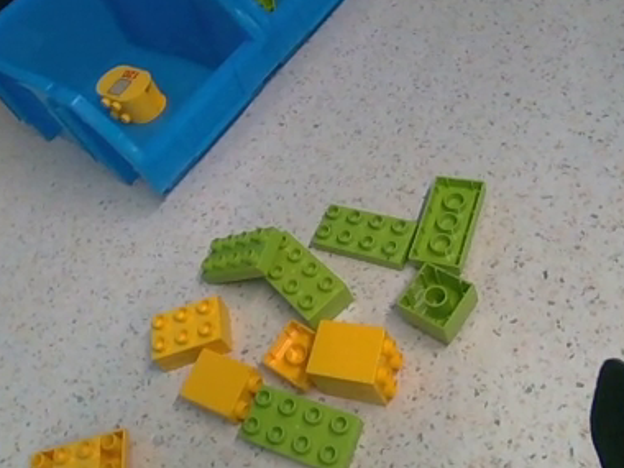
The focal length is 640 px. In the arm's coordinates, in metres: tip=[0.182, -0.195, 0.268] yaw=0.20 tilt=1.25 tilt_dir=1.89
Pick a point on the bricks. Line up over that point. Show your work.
Bricks: at (311, 426)
Going straight down, the gripper lands: below the picture
Error right in the picture ≈ -0.075 m
Error up in the picture ≈ 0.095 m
Picture right, in the arm's axes = (cos(yaw), sin(yaw)) = (cos(0.20), sin(0.20)) = (0.980, 0.199)
Picture up, in the arm's axes = (-sin(yaw), cos(yaw)) = (-0.199, 0.980)
Move = error right × picture right + error up × picture up = -0.075 × (0.980, 0.199) + 0.095 × (-0.199, 0.980) = (-0.092, 0.078) m
Target = tip + move = (0.182, -0.195) + (-0.092, 0.078) = (0.090, -0.117) m
Length of the move = √((-0.092)² + 0.078²) = 0.121 m
Lined up already (within 0.02 m)? 0.121 ≥ 0.02, so no
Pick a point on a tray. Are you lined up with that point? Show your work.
Tray: at (196, 138)
Going straight down, the gripper lands: below the picture
Error right in the picture ≈ -0.154 m
Error up in the picture ≈ 0.316 m
Picture right, in the arm's axes = (cos(yaw), sin(yaw)) = (cos(0.20), sin(0.20)) = (0.980, 0.199)
Picture up, in the arm's axes = (-sin(yaw), cos(yaw)) = (-0.199, 0.980)
Move = error right × picture right + error up × picture up = -0.154 × (0.980, 0.199) + 0.316 × (-0.199, 0.980) = (-0.214, 0.279) m
Target = tip + move = (0.182, -0.195) + (-0.214, 0.279) = (-0.032, 0.084) m
Length of the move = √((-0.214)² + 0.279²) = 0.352 m
Lined up (within 0.02 m)? 0.352 ≥ 0.02, so no
